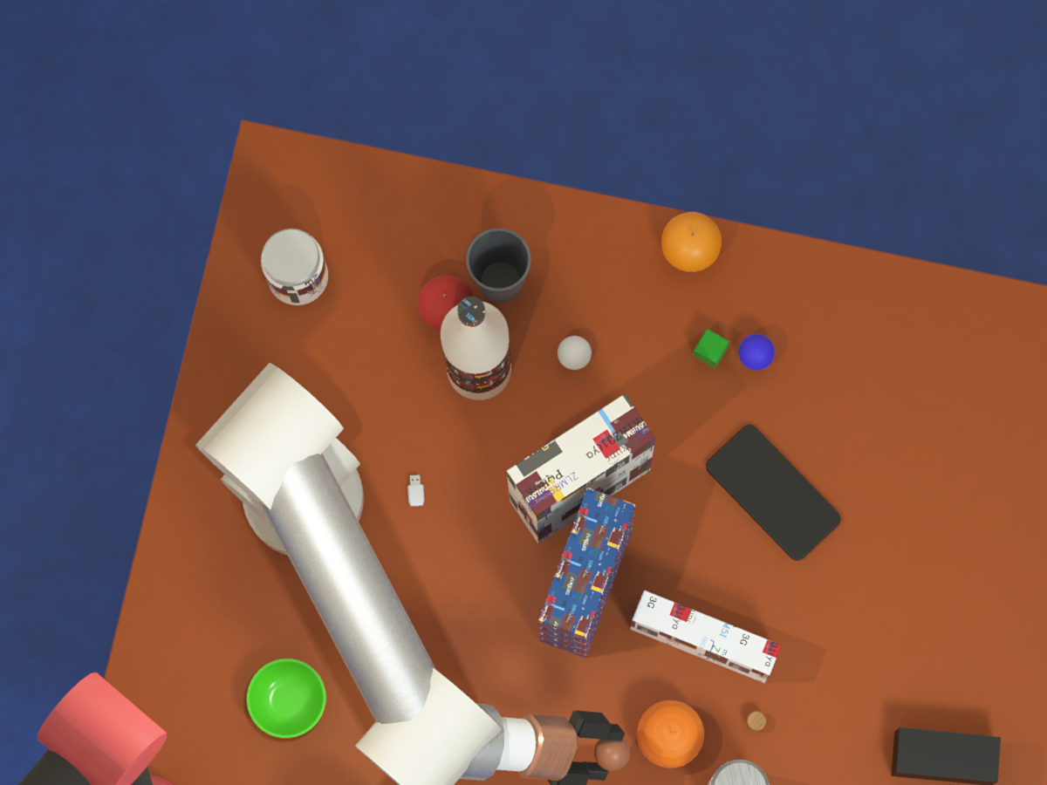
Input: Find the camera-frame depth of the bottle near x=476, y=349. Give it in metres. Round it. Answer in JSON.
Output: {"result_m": 3.2}
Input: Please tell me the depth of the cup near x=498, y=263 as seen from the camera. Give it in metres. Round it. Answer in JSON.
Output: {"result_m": 3.5}
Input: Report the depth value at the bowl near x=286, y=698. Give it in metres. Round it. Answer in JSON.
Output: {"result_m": 3.4}
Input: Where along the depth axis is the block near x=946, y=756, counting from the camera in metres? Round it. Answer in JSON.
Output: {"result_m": 3.3}
